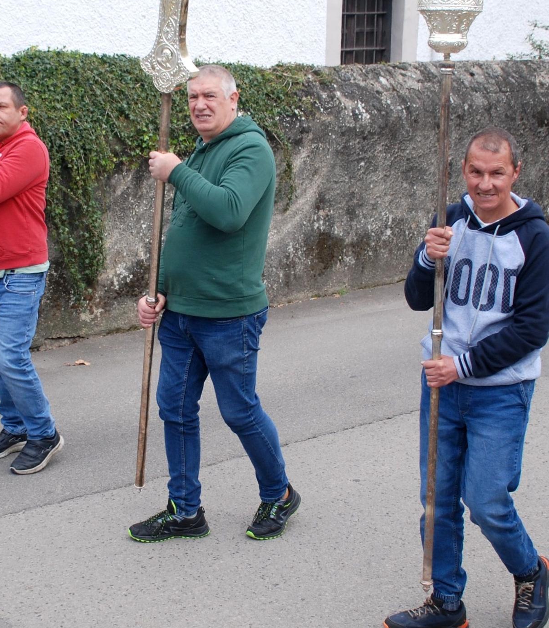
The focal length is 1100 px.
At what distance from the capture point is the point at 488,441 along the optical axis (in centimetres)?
345

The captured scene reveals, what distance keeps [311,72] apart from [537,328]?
488 centimetres

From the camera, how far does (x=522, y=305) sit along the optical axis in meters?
3.39

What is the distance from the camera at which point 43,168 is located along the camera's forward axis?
15.9ft

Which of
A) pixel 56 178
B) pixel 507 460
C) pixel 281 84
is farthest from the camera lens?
pixel 281 84

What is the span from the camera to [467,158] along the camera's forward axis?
3.40m

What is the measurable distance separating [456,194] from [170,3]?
17.0 feet

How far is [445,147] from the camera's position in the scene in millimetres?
3475

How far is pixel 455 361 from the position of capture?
3433mm

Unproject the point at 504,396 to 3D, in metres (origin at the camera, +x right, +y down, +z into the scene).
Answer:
(0.71, 0.25, 3.45)

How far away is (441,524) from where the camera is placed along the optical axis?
3618 millimetres

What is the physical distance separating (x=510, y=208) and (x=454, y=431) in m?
0.74

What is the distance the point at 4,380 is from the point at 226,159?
1.60 metres

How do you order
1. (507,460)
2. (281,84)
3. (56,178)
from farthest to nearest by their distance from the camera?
(281,84)
(56,178)
(507,460)

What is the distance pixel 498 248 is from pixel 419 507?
5.33 feet

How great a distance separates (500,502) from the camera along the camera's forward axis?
344 centimetres

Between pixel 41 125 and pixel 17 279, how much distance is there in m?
1.78

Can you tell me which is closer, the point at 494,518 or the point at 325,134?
the point at 494,518

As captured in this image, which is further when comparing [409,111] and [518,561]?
[409,111]

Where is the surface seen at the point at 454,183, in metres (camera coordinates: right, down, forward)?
(1.44, -1.05, 8.81)

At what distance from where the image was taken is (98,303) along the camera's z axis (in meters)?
6.95

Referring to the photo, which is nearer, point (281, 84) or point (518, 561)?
point (518, 561)

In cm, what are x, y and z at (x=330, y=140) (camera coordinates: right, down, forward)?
(40, -125, 790)
